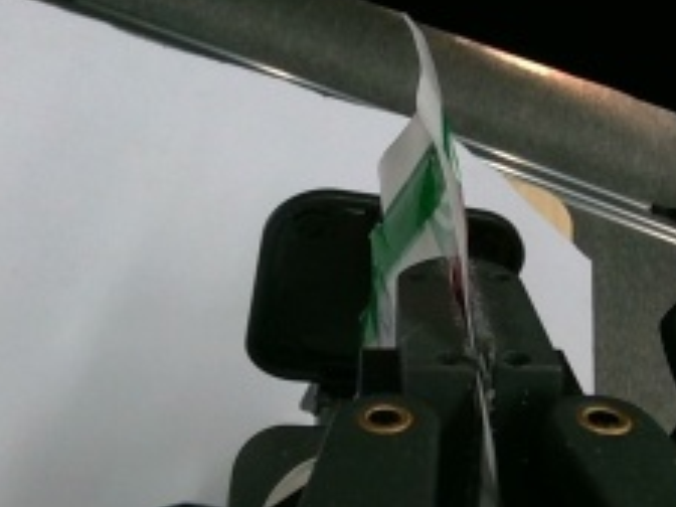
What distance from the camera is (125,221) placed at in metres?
0.340

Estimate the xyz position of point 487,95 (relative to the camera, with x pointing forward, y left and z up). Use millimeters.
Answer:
(1598, -371, 391)

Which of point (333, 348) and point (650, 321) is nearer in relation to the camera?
point (333, 348)

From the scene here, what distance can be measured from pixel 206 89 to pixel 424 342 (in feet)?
1.143

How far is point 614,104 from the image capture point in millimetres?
1694

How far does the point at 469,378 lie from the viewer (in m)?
0.080

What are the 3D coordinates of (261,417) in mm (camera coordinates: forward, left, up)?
(295, 34, -74)

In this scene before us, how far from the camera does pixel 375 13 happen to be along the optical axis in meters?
1.676

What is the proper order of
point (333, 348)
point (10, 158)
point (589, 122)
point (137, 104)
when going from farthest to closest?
1. point (589, 122)
2. point (137, 104)
3. point (10, 158)
4. point (333, 348)

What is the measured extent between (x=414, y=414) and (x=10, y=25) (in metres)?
0.415

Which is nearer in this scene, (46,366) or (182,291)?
(46,366)

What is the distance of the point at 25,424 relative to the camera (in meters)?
0.274

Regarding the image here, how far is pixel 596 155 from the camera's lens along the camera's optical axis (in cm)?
155.3

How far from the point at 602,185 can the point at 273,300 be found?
1.465m

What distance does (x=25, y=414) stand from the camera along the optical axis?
10.89 inches

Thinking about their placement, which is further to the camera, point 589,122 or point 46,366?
point 589,122

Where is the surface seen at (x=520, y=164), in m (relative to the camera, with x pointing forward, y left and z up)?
(1.472, -0.419, 0.204)

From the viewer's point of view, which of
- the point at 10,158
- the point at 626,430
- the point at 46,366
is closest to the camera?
the point at 626,430

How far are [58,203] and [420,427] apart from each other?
1.015 feet

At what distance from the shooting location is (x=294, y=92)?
0.419 m

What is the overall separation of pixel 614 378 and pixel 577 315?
0.935 meters

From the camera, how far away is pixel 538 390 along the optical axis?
0.260 feet

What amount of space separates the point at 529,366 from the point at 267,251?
105 mm
